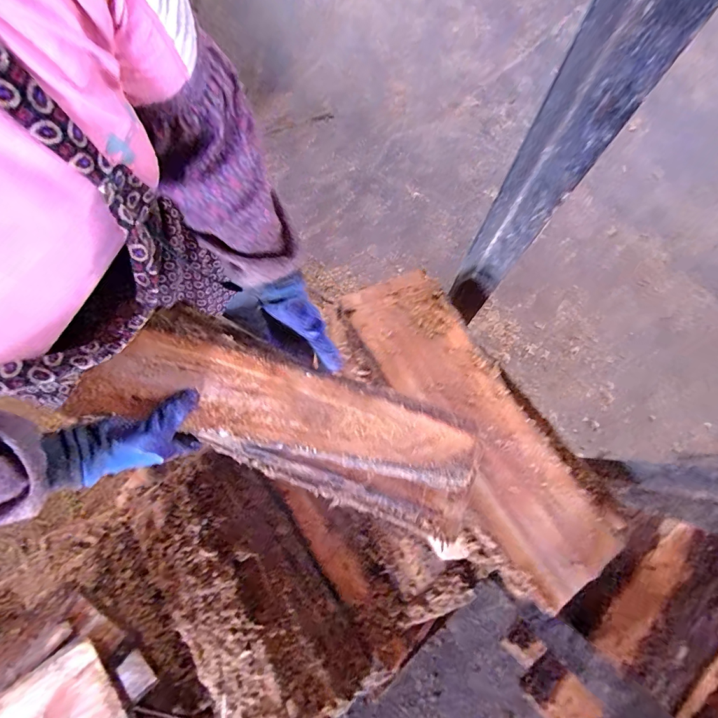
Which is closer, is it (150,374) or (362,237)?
(150,374)

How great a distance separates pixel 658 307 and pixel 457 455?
118.1cm

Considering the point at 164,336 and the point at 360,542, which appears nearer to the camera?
the point at 164,336

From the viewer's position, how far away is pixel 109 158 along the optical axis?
23.9 centimetres

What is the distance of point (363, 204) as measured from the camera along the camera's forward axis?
1.32m

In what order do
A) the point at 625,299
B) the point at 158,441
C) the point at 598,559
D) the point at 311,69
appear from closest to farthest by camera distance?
the point at 158,441
the point at 598,559
the point at 625,299
the point at 311,69

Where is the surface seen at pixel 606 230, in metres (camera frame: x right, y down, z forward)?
(0.840, -0.436, 1.275)

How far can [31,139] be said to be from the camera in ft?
0.64

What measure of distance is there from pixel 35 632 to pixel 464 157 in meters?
1.61

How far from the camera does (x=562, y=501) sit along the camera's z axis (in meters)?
0.54

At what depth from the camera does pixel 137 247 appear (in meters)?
0.26

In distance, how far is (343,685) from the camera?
0.59 metres

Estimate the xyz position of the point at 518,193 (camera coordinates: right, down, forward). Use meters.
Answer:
(0.179, -0.187, 0.424)

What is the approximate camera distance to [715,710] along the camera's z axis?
421 millimetres

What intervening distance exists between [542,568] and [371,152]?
53.52 inches

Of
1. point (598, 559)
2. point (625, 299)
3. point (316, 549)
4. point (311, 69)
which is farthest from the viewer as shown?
point (311, 69)

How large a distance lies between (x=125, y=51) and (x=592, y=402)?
1327 mm

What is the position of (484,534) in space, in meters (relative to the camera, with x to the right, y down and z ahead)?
(0.178, 0.251, 0.537)

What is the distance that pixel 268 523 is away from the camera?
67.1cm

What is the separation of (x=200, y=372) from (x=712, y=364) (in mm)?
1536

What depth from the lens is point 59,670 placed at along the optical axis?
1.823ft

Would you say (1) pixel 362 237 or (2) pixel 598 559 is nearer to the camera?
(2) pixel 598 559

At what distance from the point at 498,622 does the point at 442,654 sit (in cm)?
17.5
